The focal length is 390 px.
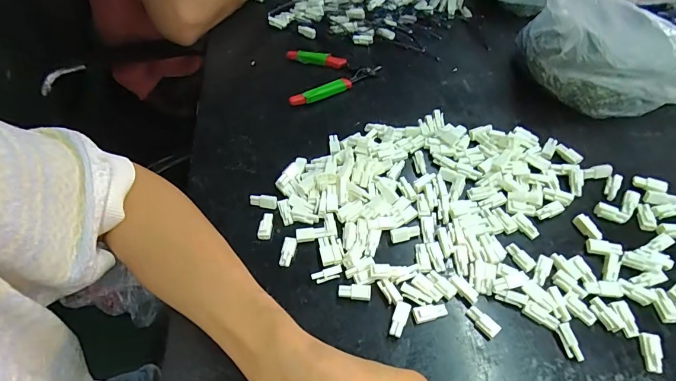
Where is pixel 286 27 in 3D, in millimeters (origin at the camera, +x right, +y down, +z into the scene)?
(-76, -241, 573)

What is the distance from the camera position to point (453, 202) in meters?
0.350

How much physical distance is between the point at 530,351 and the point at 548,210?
12.6 cm

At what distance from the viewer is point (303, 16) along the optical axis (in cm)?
56.1

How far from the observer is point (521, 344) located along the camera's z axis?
282 millimetres

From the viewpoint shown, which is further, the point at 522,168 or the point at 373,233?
the point at 522,168

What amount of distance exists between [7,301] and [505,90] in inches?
19.12

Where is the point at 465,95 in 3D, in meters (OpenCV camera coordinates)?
(0.150, -0.112, 0.455)

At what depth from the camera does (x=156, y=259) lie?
0.299m

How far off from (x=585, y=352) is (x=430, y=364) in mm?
110

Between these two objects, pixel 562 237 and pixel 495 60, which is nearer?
pixel 562 237

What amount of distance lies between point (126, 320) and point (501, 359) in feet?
3.614

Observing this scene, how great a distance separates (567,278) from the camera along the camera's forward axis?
303 millimetres

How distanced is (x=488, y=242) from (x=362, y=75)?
0.259m

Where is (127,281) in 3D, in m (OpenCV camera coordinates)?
(-0.594, 0.257, 1.095)

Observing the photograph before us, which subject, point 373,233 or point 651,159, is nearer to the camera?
point 373,233

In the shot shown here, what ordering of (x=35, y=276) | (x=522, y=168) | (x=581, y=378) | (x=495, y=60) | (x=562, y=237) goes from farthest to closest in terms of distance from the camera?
1. (x=495, y=60)
2. (x=522, y=168)
3. (x=562, y=237)
4. (x=581, y=378)
5. (x=35, y=276)

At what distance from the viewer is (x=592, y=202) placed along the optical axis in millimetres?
352

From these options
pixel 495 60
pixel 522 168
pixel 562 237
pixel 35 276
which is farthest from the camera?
pixel 495 60

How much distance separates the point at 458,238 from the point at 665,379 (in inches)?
6.42

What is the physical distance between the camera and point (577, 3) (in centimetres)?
33.8

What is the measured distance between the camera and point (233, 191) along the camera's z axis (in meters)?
0.380

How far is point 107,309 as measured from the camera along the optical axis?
3.579 ft
